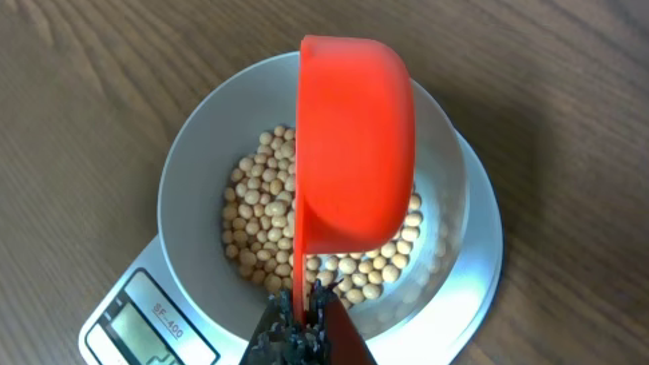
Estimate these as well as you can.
Operator: Estimate the distance from the camera to the spot at pixel [149, 23].
a: 43.9 cm b: 30.8 cm
Robot: b
Operator: Check whether the spot at pixel [71, 272] lies at a greater depth than the spot at pixel [181, 134].
a: Yes b: No
Robot: a
Operator: Say which is more distant from the camera: the spot at pixel [87, 95] or the spot at pixel [280, 103].
a: the spot at pixel [87, 95] b: the spot at pixel [280, 103]
Robot: a
Operator: How far from the camera would you say the spot at pixel [450, 55] is?
a: 52.1 cm b: 26.0 cm
Robot: b
Operator: What is the distance between the camera and the spot at pixel [474, 66]?
a: 36.1 cm b: 25.6 cm c: 50.9 cm d: 18.1 cm
Robot: b
Operator: Measure how far the spot at pixel [280, 103] and the spot at pixel [149, 23] are from each other.
a: 8.8 cm b: 17.5 cm
Robot: b
Operator: How far is the spot at pixel [71, 272] from the spot at pixel [474, 66]?
a: 27.5 cm b: 46.4 cm c: 16.3 cm
Robot: a
Operator: distance from the spot at pixel [181, 134] to the spot at pixel [87, 95]?
a: 17.1 cm b: 11.7 cm
Robot: a
